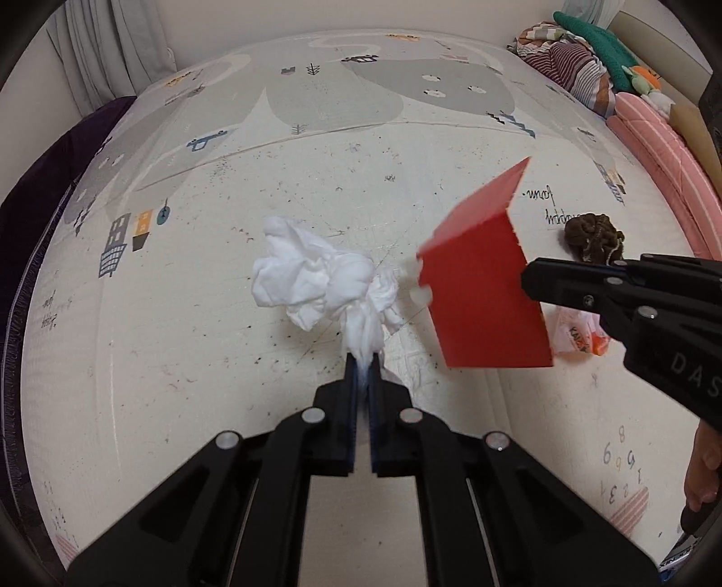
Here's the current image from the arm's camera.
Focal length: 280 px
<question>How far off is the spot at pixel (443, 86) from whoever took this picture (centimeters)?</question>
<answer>43.5</answer>
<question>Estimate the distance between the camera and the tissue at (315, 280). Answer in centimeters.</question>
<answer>12.5</answer>
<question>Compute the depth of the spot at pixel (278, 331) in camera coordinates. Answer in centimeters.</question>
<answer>23.0</answer>
